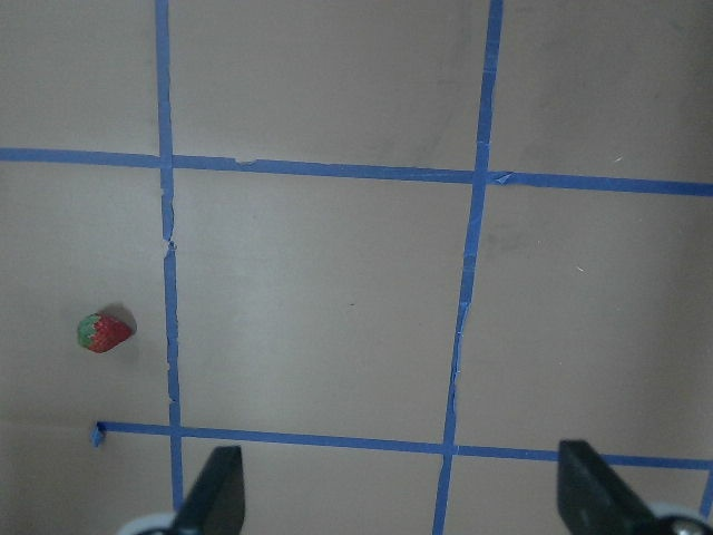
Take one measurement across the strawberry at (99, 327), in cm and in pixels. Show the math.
Actual size ≈ 3.1 cm
Opposite edges: (91, 315), (112, 348)
Apparent size = √((112 - 91)² + (348 - 315)²) = 39 px
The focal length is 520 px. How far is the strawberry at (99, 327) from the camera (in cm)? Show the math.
Depth = focal length × actual size / apparent size = 520 × 3.1 / 39 = 41.3 cm
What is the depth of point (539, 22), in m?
0.37
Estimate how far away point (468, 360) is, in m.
0.43
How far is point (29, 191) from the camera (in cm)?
41.0
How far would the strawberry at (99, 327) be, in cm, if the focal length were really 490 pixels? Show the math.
Depth = focal length × actual size / apparent size = 490 × 3.1 / 39 = 38.9 cm
